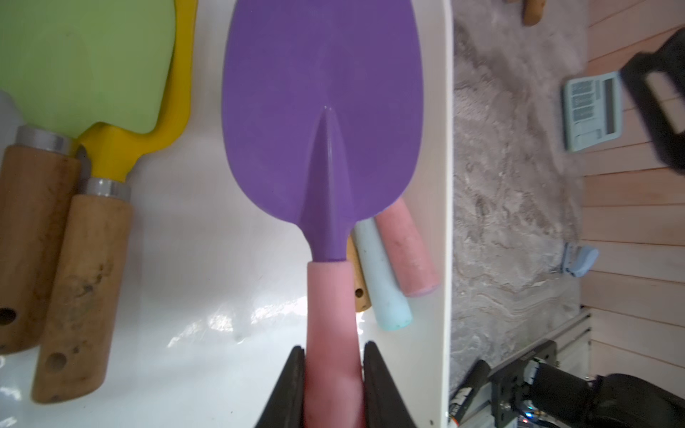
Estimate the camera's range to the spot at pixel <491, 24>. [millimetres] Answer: Its depth is about 306 mm.
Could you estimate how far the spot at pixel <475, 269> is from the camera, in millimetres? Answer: It's roughly 301 mm from the lens.
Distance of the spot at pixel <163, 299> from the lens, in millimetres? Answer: The camera is 136 mm from the spot at pixel <163, 299>.
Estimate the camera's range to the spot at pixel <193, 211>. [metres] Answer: Around 0.142 m.
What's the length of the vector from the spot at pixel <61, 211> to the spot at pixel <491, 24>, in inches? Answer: Estimated: 17.4 in.
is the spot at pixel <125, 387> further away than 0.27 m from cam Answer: No.
